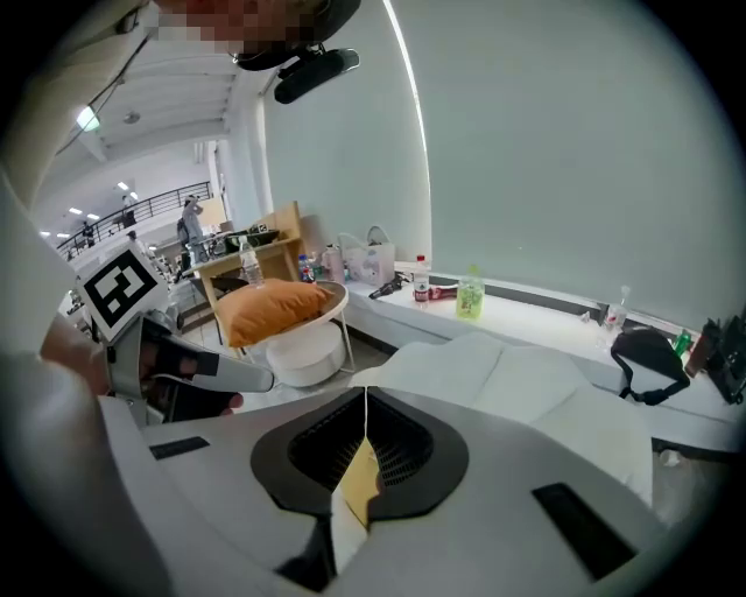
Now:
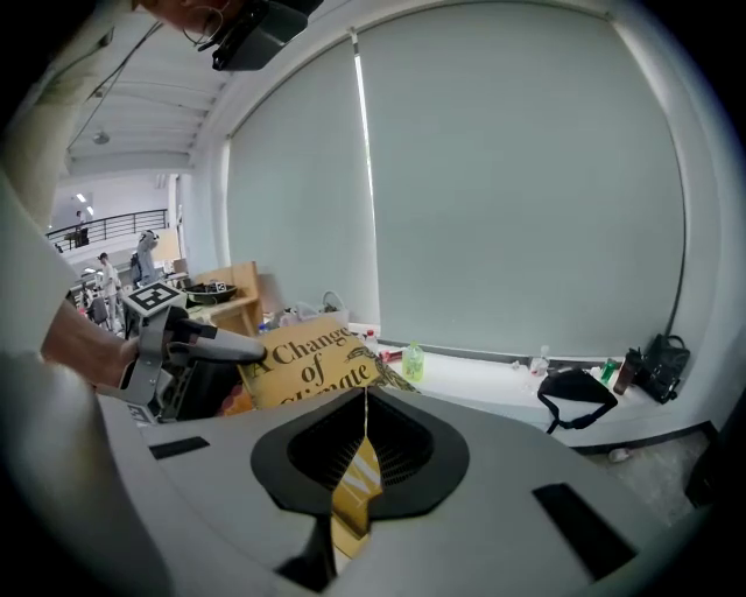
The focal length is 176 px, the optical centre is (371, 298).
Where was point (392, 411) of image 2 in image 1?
on the gripper
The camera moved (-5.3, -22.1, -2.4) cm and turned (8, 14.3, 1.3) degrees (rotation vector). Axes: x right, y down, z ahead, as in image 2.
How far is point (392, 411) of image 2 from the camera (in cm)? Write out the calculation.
In image 1: it moves with the camera, so can't triangulate
Depth ≈ 7.9 cm
